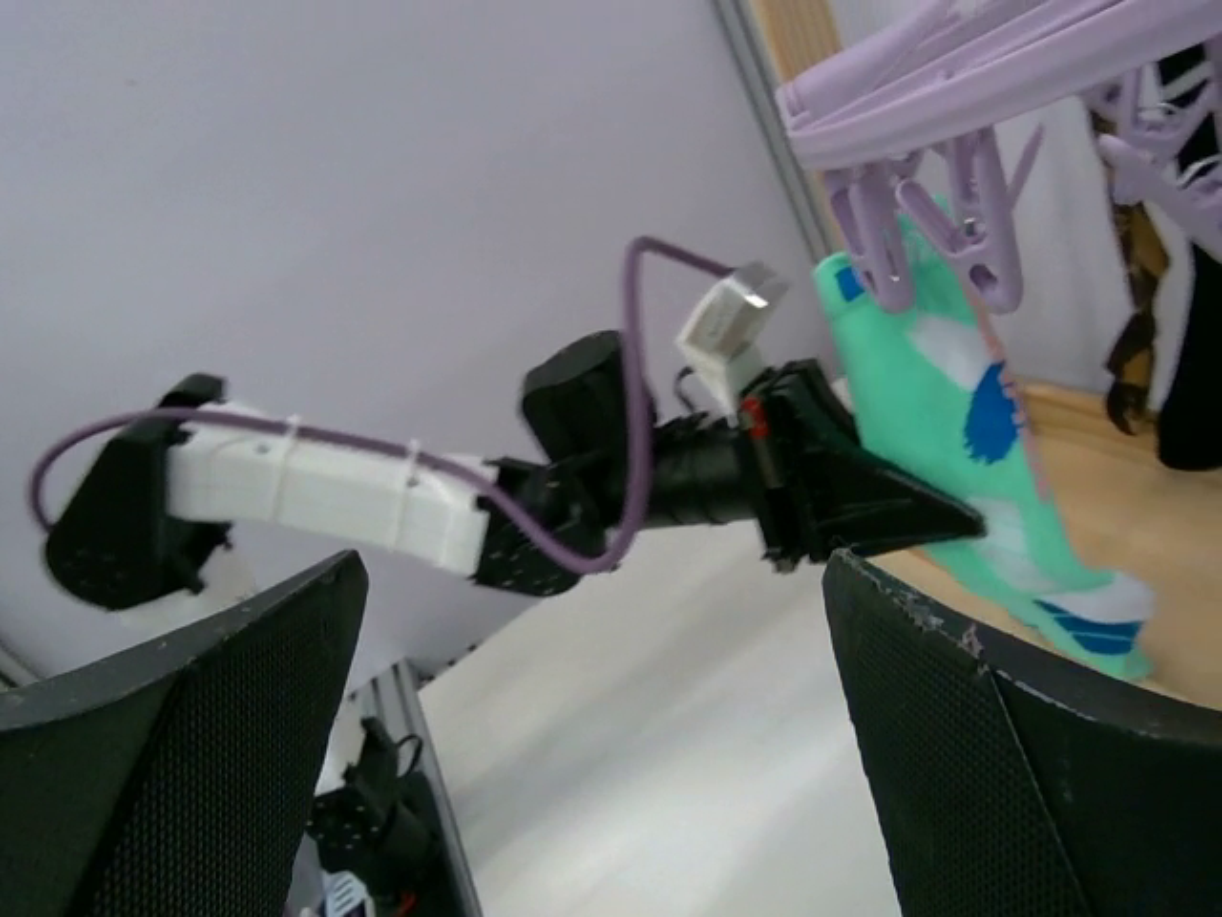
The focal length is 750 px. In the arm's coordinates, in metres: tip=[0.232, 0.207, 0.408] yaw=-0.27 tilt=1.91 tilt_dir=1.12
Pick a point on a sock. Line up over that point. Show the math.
Sock: at (930, 392)
Going straight down, the gripper lands: below the image
Offset right in the image ~ 0.120 m
Offset up in the image ~ 0.200 m
Image right, in the arm's axes = (cos(yaw), sin(yaw)) = (cos(-0.27), sin(-0.27)) = (0.964, -0.267)
Image up, in the arm's axes = (-sin(yaw), cos(yaw)) = (0.267, 0.964)
Move = offset right * image right + offset up * image up = 0.120 * (0.964, -0.267) + 0.200 * (0.267, 0.964) = (0.169, 0.161) m
Goal = tip + move = (0.232, 0.207) + (0.169, 0.161) = (0.401, 0.368) m
Length of the move = sqrt(0.169**2 + 0.161**2) = 0.233 m
Lined up before the move (within 0.02 m)? 0.233 >= 0.02, so no
